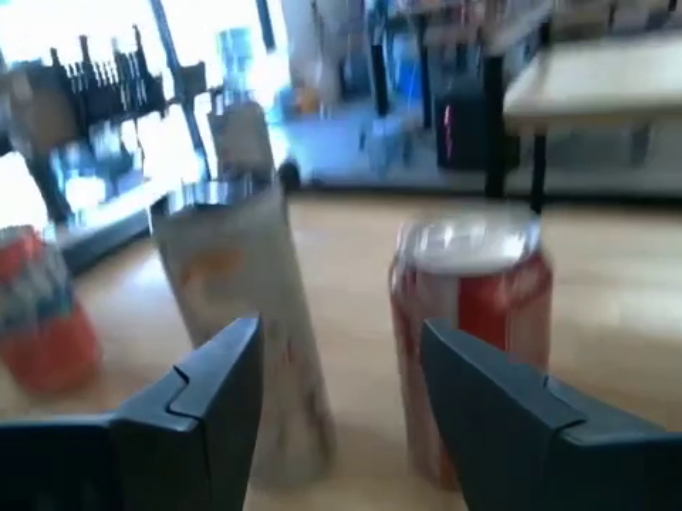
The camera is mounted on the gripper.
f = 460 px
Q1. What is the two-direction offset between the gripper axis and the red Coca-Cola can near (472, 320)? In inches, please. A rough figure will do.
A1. right 2 inches; down 1 inch

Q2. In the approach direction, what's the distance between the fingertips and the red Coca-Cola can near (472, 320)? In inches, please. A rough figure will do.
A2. 2 inches

